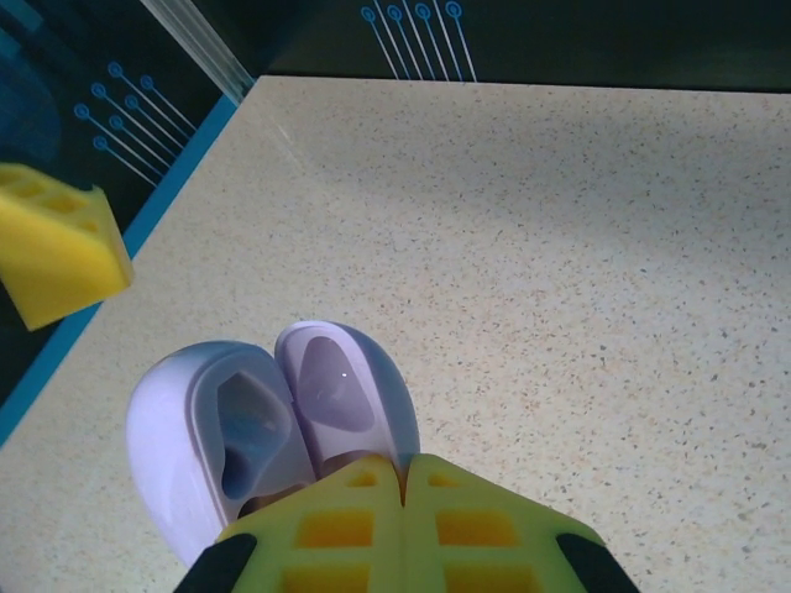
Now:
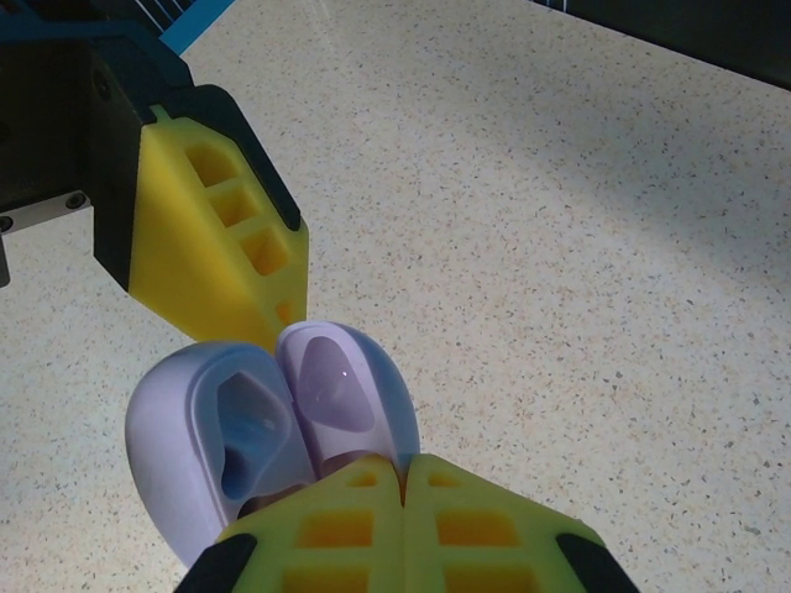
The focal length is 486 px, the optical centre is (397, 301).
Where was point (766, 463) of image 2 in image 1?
[751, 384]
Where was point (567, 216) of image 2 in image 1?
[522, 233]
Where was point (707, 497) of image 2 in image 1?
[711, 428]
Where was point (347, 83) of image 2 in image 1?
[316, 182]
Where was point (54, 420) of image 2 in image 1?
[116, 537]
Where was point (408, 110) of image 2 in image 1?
[370, 189]
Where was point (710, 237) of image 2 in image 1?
[643, 215]
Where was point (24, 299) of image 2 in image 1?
[72, 437]
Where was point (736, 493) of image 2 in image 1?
[734, 417]
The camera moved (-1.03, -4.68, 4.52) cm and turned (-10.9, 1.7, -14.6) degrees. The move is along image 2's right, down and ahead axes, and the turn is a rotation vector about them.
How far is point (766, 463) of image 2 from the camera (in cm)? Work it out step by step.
In image 1: (751, 384)
Lens distortion: small
Without the rotation = (751, 384) rotated by (10.9, -1.7, 14.6) degrees = (700, 371)
Shift in y = 371 - 463 = -92 px
Pixels from centre = 371 - 301 = 70 px
Depth = (focal length · move down - pixels from centre · move ahead) / shift = (486 · (-4.68) - 70 · 4.52) / (-92) = (-2274.48 - 316.4) / (-92) = -2590.88 / (-92) = 28.2 cm
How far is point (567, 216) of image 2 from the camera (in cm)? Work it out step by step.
In image 1: (522, 233)
Lens distortion: small
Without the rotation = (522, 233) rotated by (10.9, -1.7, 14.6) degrees = (537, 171)
Shift in y = 171 - 216 = -45 px
Pixels from centre = 171 - 301 = -130 px
Depth = (focal length · move down - pixels from centre · move ahead) / shift = (486 · (-4.68) - (-130) · 4.52) / (-45) = (-2274.48 - (-587.6)) / (-45) = -1686.88 / (-45) = 37.5 cm
